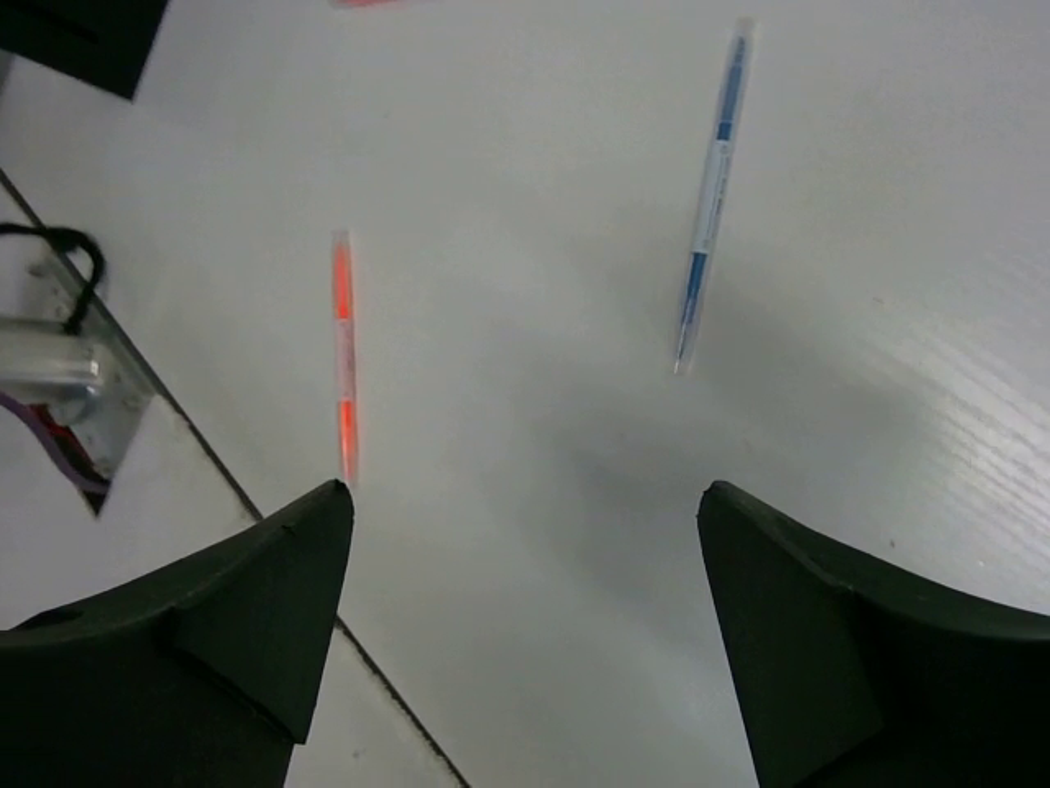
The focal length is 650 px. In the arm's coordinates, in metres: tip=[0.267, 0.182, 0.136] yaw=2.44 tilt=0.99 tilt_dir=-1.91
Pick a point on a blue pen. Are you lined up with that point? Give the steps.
Blue pen: pixel (709, 197)
Going straight down, the gripper lands at: (695, 463)
Offset right in the image ~ 0.009 m
Offset up in the image ~ 0.115 m
Image right, in the arm's axes = (cos(yaw), sin(yaw)) = (cos(2.44), sin(2.44)) = (-0.764, 0.645)
Image up, in the arm's axes = (-sin(yaw), cos(yaw)) = (-0.645, -0.764)
Move = offset right * image right + offset up * image up = 0.009 * (-0.764, 0.645) + 0.115 * (-0.645, -0.764) = (-0.081, -0.082) m
Goal = tip + move = (0.267, 0.182) + (-0.081, -0.082) = (0.186, 0.100) m
Distance to move = sqrt((-0.081)**2 + (-0.082)**2) = 0.115 m
Lined up (within 0.02 m)? 0.115 >= 0.02, so no
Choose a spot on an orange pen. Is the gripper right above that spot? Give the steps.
Orange pen: pixel (343, 353)
Going straight down, the gripper lands at: (695, 463)
Offset right in the image ~ -0.207 m
Offset up in the image ~ 0.061 m
Image right, in the arm's axes = (cos(yaw), sin(yaw)) = (cos(2.44), sin(2.44)) = (-0.764, 0.645)
Image up, in the arm's axes = (-sin(yaw), cos(yaw)) = (-0.645, -0.764)
Move = offset right * image right + offset up * image up = -0.207 * (-0.764, 0.645) + 0.061 * (-0.645, -0.764) = (0.119, -0.180) m
Goal = tip + move = (0.267, 0.182) + (0.119, -0.180) = (0.386, 0.002) m
Distance to move = sqrt(0.119**2 + (-0.180)**2) = 0.216 m
Lined up (within 0.02 m)? 0.216 >= 0.02, so no
